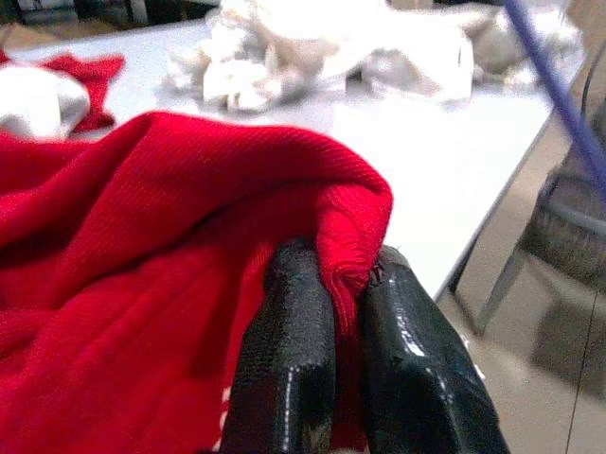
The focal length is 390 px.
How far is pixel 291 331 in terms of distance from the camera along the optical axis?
0.196ft

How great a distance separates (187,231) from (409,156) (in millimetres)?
314

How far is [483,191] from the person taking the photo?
0.334 metres

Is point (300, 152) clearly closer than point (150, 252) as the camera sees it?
Yes

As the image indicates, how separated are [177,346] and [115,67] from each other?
0.531m

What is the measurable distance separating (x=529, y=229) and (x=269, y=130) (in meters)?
0.936

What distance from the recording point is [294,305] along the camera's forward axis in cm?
6.3

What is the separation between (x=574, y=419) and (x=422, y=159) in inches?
34.47

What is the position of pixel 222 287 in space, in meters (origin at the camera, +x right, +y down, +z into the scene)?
(-0.024, 0.017, 0.110)

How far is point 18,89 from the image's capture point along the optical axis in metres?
0.308

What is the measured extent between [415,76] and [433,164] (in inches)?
6.79

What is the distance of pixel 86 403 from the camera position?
0.324 feet

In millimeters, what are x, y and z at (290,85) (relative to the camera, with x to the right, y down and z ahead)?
(-17, -166, 447)

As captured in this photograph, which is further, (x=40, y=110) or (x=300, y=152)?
(x=40, y=110)

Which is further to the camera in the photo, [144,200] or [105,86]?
[105,86]

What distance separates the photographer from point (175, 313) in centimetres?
10.9

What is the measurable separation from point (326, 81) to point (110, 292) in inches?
16.83

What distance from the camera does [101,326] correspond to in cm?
10.4

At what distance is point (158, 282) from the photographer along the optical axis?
0.358 ft

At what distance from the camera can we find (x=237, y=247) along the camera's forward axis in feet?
0.344

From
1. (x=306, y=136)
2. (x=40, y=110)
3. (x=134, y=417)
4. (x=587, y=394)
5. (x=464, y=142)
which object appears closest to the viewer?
(x=306, y=136)

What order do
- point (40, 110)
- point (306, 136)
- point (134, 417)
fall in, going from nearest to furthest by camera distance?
point (306, 136) < point (134, 417) < point (40, 110)

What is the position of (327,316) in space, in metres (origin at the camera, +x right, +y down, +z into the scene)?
(0.004, 0.015, 0.062)
